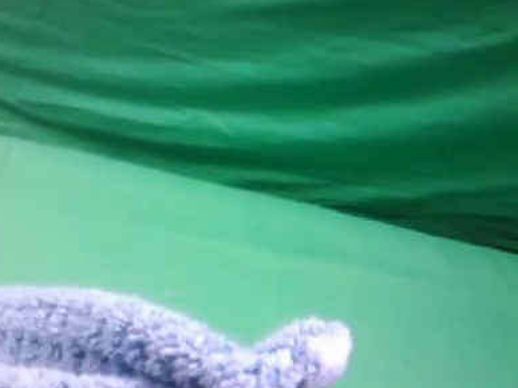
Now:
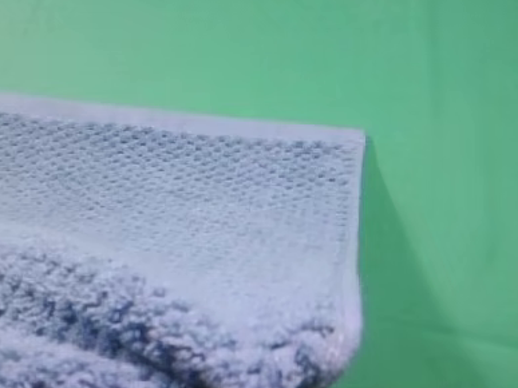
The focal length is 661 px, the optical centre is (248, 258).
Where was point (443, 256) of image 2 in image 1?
out of view
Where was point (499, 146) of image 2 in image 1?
out of view
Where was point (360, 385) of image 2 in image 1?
out of view
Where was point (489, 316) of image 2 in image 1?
out of view
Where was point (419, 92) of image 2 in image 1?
out of view
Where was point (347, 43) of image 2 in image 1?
out of view
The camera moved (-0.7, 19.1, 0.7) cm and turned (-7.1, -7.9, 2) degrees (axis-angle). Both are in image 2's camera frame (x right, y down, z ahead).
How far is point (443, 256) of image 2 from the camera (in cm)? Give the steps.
Same point in image 1: out of view, so can't triangulate
Depth by eye ~ 38.0 cm
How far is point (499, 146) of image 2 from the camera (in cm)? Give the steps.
Same point in image 1: out of view, so can't triangulate
Depth by eye ~ 40.5 cm
